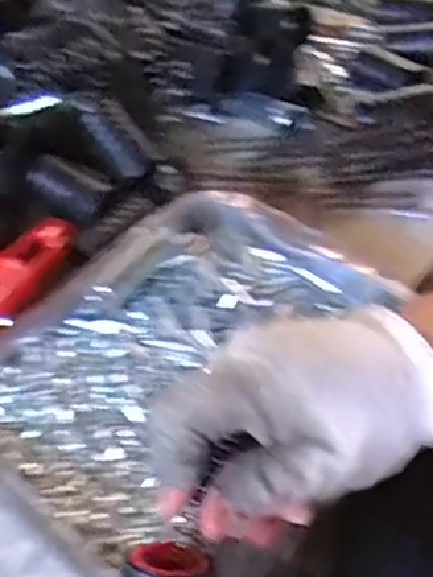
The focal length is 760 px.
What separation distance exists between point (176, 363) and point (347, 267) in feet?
0.404

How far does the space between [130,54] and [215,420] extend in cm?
40.8

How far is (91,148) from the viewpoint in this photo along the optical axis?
1.808 ft

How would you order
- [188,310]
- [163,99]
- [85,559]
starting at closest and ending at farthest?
[85,559] < [188,310] < [163,99]

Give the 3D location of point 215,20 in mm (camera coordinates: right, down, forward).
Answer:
(-1, -221, 630)

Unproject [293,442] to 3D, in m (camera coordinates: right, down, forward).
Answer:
(0.027, 0.055, 0.271)

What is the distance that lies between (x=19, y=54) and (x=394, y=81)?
30.5cm

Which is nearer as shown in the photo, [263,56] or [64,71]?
[64,71]

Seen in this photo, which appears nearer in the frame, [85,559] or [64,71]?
[85,559]

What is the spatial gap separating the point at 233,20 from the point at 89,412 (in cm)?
37.3

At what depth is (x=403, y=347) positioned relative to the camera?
28.5 centimetres

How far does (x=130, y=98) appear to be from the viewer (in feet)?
1.980

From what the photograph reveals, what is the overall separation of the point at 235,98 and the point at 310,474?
1.389 ft

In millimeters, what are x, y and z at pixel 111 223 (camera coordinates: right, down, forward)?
(-72, -44, 512)

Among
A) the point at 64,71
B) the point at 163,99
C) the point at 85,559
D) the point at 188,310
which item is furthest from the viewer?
the point at 163,99

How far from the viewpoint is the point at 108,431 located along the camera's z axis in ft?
1.357

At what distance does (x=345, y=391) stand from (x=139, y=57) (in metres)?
0.405

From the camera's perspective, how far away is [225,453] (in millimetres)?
268

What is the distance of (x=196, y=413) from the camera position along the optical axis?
252 millimetres

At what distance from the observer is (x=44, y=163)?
0.540 meters

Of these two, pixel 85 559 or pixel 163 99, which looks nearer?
pixel 85 559

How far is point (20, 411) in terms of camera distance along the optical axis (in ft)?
1.356

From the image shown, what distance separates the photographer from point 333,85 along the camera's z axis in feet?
2.150
